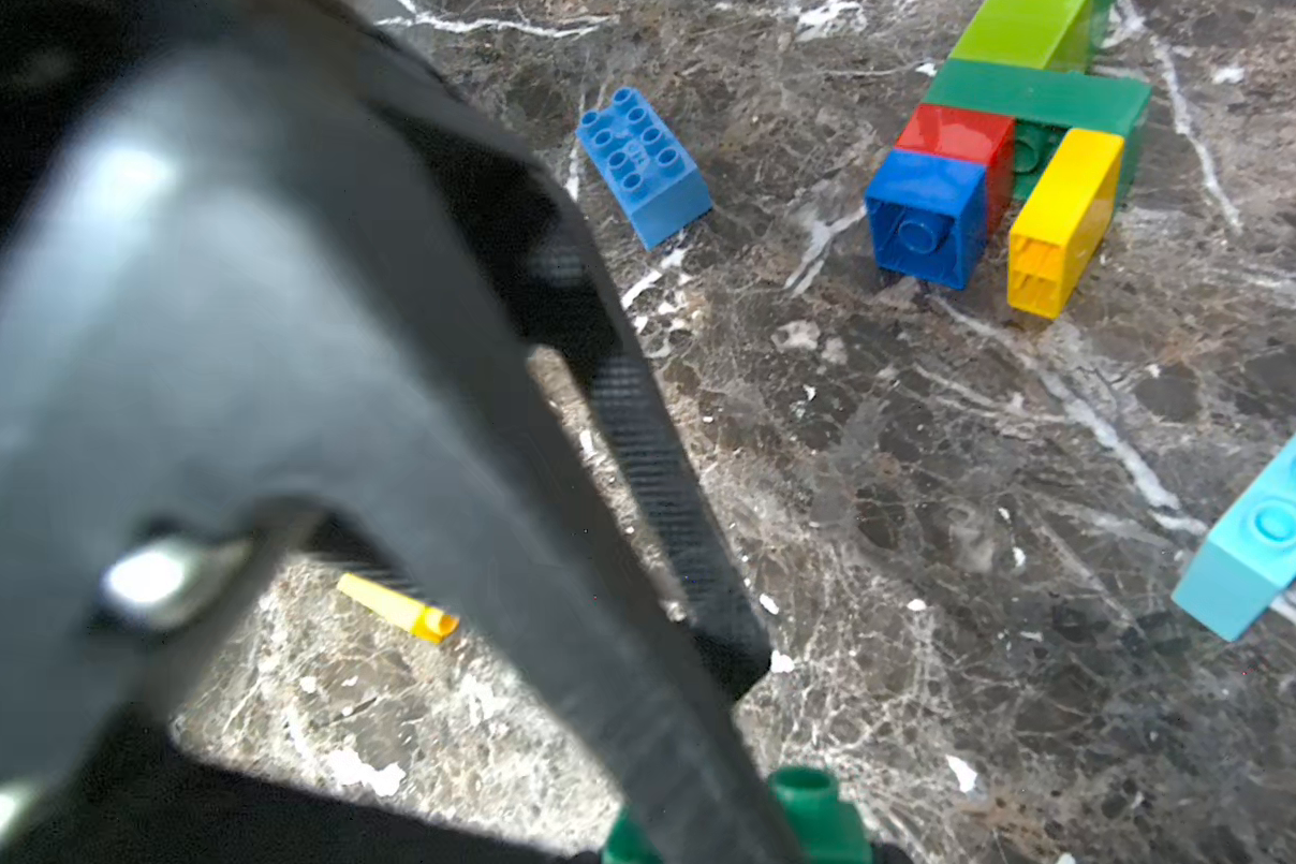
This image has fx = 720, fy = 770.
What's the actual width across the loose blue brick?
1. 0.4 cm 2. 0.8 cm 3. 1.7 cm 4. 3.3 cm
4
